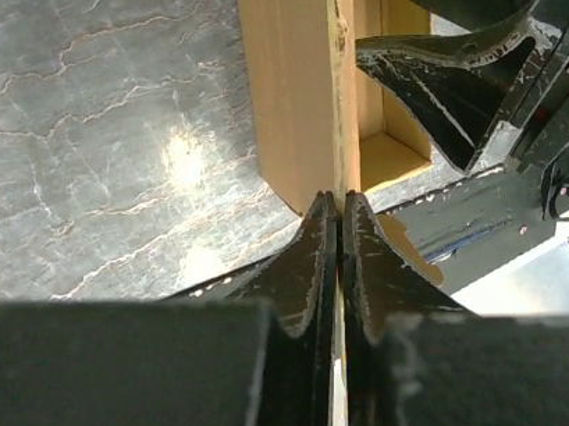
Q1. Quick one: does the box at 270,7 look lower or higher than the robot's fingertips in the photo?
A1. In the photo, the box at 270,7 appears higher than the robot's fingertips.

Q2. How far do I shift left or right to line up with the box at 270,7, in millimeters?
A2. Compared with the fingertips, the box at 270,7 sits off to the side by 32 mm left.

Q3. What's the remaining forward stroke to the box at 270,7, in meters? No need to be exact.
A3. Along the tool axis, the box at 270,7 sits beyond the tool tip by 0.12 m.

